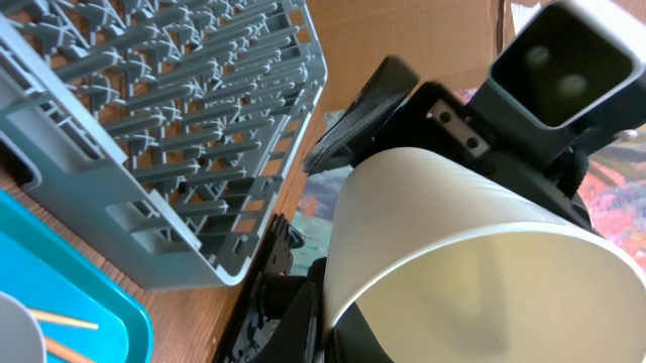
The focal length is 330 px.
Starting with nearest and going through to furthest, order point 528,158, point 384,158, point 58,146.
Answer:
point 384,158 → point 528,158 → point 58,146

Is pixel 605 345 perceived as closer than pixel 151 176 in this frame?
Yes

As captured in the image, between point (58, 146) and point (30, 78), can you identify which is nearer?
point (30, 78)

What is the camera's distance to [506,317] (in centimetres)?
10.8

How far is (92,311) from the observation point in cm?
28.0

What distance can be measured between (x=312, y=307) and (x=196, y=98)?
1.338 ft

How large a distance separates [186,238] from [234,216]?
13.2 centimetres

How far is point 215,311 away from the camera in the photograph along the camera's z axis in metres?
0.43

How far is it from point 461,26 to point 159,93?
0.64 metres

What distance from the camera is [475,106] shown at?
169mm

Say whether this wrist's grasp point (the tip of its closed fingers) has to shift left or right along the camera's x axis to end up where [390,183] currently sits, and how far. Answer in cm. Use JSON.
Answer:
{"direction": "right", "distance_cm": 2.0}

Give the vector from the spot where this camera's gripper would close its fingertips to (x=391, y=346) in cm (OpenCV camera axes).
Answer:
(2.4, 2.3, 1.7)

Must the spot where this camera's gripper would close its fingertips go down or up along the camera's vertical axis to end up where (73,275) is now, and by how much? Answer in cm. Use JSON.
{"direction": "down", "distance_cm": 4.3}

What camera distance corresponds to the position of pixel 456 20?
688mm

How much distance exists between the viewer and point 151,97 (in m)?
0.32

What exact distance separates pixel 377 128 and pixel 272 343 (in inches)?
4.76

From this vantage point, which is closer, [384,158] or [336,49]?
[384,158]

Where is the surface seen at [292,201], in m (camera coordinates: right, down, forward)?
(-0.065, 0.038, 0.666)

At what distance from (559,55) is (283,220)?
506 millimetres

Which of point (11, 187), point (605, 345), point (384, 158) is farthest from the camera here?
point (11, 187)

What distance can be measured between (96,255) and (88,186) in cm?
9.3

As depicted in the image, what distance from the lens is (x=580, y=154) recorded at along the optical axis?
0.518ft

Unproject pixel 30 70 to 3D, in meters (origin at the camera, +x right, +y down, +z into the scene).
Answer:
(-0.160, -0.061, 0.177)

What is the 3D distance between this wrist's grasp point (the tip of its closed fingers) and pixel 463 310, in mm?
56

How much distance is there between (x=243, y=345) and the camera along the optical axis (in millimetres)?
435

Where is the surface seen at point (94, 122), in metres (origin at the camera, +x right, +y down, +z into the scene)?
(-0.144, -0.038, 0.203)

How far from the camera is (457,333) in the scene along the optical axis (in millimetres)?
115
